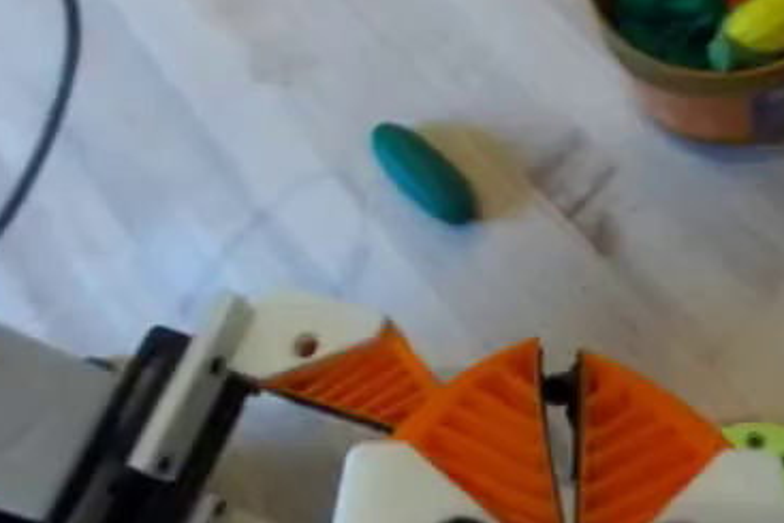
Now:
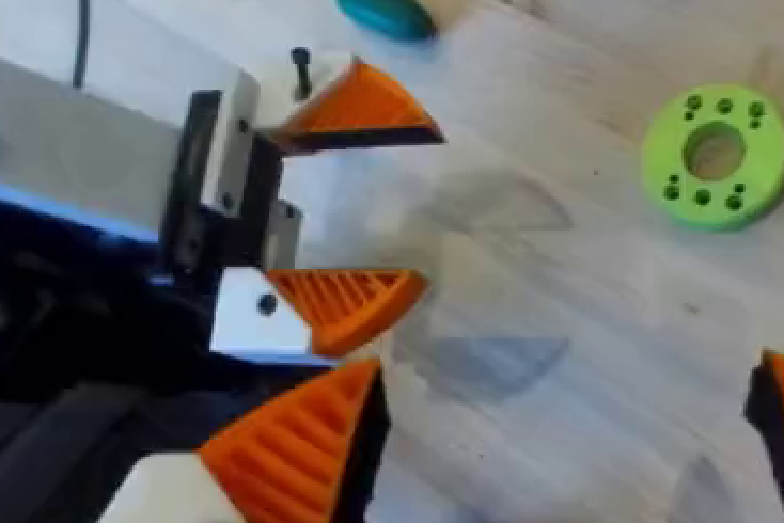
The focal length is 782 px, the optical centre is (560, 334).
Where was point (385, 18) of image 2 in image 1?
[421, 186]
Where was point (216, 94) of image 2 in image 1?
[169, 351]
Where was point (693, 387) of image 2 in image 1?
out of view
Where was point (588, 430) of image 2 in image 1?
out of view
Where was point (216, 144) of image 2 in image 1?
[147, 422]
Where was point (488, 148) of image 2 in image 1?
hidden
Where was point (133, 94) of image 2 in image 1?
[102, 144]
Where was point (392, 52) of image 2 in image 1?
[419, 219]
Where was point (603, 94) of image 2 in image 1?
[649, 374]
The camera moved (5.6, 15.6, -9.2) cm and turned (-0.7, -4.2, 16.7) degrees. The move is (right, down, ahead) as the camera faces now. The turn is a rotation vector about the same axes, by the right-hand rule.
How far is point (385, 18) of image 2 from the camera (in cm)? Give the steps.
In image 1: (421, 186)
Lens distortion: small
With the camera's turn undone = (421, 186) rotated by (0.7, 4.2, -16.7) degrees = (441, 216)
Disparity in y = 216 - 18 = 198 px
Pixels from centre = 216 - 334 = -118 px
Depth = (focal length * move down - pixels from centre * move ahead) / disparity = (782 * 15.6 - (-118) * (-9.2)) / 198 = (12199.2 - 1085.6) / 198 = 11113.6 / 198 = 56.1 cm
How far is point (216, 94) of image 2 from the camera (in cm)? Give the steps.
In image 1: (169, 351)
Lens distortion: small
With the camera's turn undone = (169, 351) rotated by (0.7, 4.2, -16.7) degrees = (257, 441)
Disparity in y = 441 - 94 = 347 px
Pixels from centre = 441 - 334 = 107 px
Depth = (focal length * move down - pixels from centre * move ahead) / disparity = (782 * 15.6 - 107 * (-9.2)) / 347 = (12199.2 - (-984.4)) / 347 = 13183.6 / 347 = 38.0 cm
